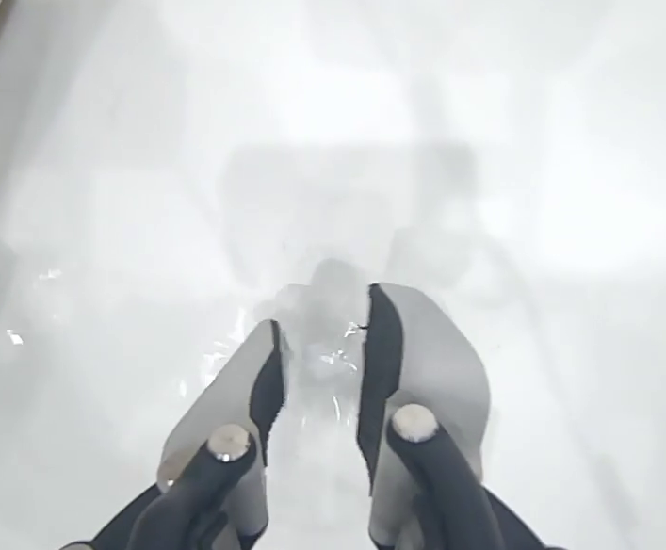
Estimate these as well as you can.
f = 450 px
Query: Find the distance between the point at 247,88 and the camera. Roughly is fine.
Result: 12 centimeters
Query: please estimate depth for the point at 93,306
Roughly is fine.
Result: 14 centimeters
Query: From the camera, how far is the point at 94,290? Roughly is fine.
Result: 14 centimeters
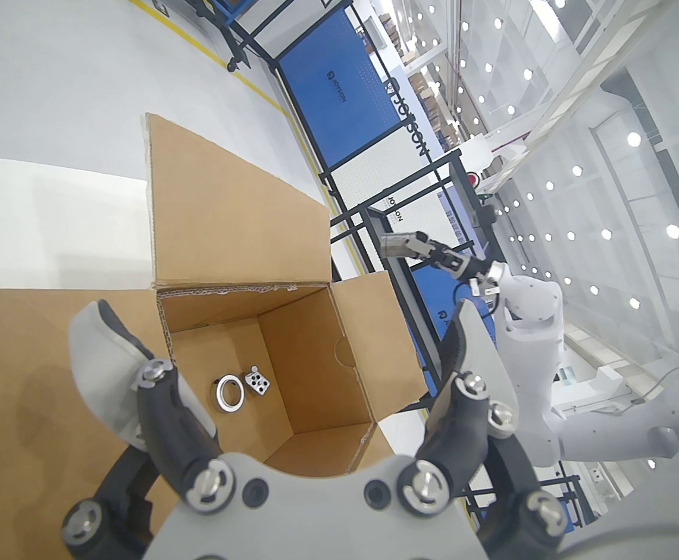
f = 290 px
Query: Find the distance between the point at 213,2 and the camera. Roughly is fine.
Result: 231 centimeters
Query: please estimate depth for the point at 205,93
Roughly is fine.
Result: 187 centimeters
Query: From the camera, how far is the point at 384,123? Roughly is fine.
Result: 315 centimeters
